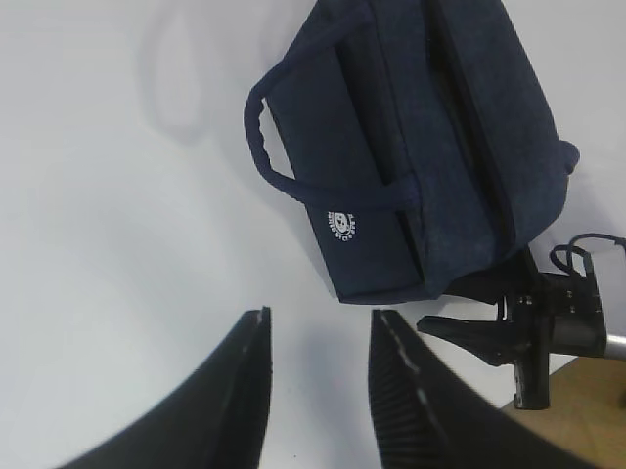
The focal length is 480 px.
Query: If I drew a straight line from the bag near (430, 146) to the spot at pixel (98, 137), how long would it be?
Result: About 0.275 m.
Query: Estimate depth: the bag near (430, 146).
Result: About 0.287 m.
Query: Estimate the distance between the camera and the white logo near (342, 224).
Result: About 0.346 m.
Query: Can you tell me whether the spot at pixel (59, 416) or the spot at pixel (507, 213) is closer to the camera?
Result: The spot at pixel (507, 213).
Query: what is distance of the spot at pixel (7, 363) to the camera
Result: About 0.356 m.
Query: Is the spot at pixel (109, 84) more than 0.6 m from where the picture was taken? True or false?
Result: False.
